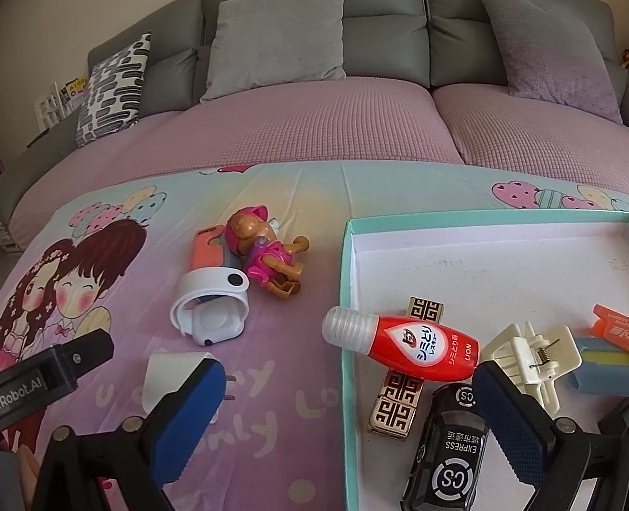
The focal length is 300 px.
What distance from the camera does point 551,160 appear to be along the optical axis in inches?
12.42

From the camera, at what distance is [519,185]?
254 millimetres

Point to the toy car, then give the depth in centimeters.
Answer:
(445,453), 9.2 centimeters

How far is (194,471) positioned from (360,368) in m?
0.117

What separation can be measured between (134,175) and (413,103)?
540mm

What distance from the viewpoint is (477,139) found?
391mm

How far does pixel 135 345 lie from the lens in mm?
193

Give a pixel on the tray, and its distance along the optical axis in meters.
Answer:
(348, 368), 0.135 meters

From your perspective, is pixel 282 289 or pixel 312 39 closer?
pixel 282 289

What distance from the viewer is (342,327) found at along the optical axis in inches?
5.03

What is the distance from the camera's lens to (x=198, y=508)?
110mm

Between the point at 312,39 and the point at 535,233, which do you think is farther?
the point at 312,39

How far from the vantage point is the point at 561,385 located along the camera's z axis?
0.115 meters

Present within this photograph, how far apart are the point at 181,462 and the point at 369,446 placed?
9.4 cm

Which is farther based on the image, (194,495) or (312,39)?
(312,39)

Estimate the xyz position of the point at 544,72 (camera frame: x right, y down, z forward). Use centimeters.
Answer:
(53.7, -46.8, 45.6)

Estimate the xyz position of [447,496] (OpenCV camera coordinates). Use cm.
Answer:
(4.9, 9.4, 7.9)

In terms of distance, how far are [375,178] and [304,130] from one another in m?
0.192

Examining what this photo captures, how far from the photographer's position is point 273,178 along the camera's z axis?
12.55 inches
